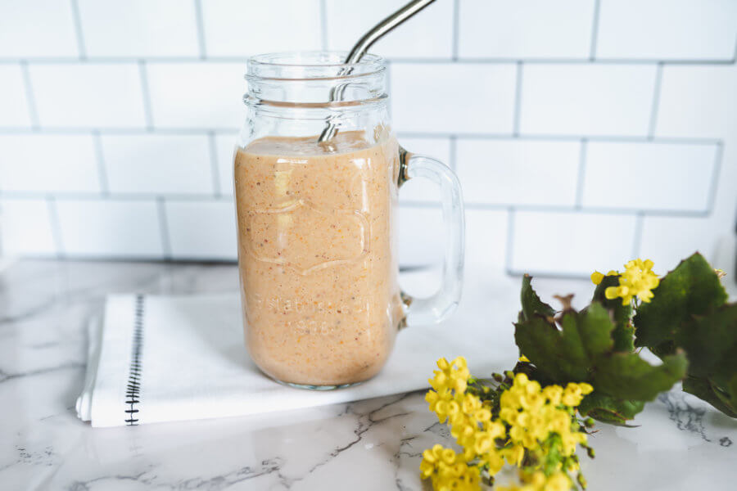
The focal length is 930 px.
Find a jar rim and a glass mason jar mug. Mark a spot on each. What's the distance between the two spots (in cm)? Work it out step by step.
Jar rim: pixel (311, 65), depth: about 37.0 cm
Glass mason jar mug: pixel (327, 222), depth: about 37.6 cm
Gap in the image plane: about 6.2 cm
Depth gap = 37.6 - 37.0 = 0.6 cm
Total distance = sqrt(gap in the image plane^2 + depth gap^2) = sqrt(6.2^2 + 0.6^2) = 6.2 cm
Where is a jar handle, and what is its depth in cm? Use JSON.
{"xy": [453, 239], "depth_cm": 41.4}
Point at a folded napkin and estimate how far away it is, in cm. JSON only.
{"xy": [221, 367], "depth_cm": 42.7}
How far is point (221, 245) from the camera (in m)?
0.551
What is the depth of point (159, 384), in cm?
41.0
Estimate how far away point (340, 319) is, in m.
0.391
